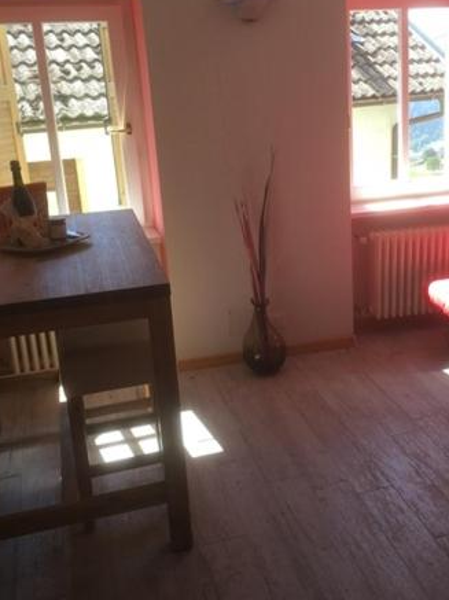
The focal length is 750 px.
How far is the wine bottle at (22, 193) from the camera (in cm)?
259.4
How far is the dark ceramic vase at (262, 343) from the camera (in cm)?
376.2
